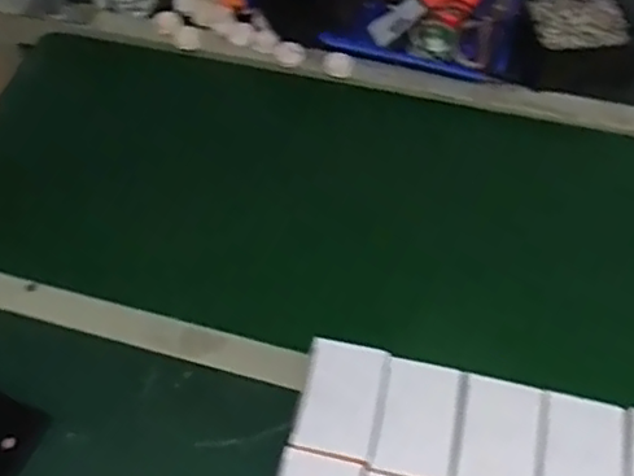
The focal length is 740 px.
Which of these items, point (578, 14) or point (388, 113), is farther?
point (388, 113)

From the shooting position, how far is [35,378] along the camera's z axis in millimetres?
746

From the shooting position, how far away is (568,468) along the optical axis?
0.581 metres

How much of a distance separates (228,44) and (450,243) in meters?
0.486

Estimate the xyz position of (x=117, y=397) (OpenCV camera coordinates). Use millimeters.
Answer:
(-197, 157, 726)

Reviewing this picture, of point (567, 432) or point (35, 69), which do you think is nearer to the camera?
point (567, 432)

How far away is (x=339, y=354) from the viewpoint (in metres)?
0.634

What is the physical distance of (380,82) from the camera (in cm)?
102.2

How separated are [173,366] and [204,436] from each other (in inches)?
3.19

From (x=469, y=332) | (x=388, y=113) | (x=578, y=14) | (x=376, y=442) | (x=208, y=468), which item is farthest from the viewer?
(x=469, y=332)

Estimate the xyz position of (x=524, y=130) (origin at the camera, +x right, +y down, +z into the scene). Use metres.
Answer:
(0.336, -0.174, 1.197)

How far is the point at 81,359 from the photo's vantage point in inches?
29.58

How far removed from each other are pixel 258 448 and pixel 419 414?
18.1 centimetres

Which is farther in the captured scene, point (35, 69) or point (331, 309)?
point (331, 309)

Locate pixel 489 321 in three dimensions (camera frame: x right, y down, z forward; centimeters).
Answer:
(29.3, 14.1, 126.4)

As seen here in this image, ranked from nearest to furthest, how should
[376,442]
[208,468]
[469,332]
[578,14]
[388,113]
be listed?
[376,442] → [208,468] → [578,14] → [388,113] → [469,332]

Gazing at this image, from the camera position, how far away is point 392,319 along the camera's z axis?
122.8 centimetres

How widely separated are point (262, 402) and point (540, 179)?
70.9 cm

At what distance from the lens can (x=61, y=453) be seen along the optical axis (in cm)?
70.1

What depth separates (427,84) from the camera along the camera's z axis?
102.6cm

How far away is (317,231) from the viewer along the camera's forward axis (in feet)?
3.705

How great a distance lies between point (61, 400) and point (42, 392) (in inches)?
0.92

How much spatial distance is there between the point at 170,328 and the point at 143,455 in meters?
0.137
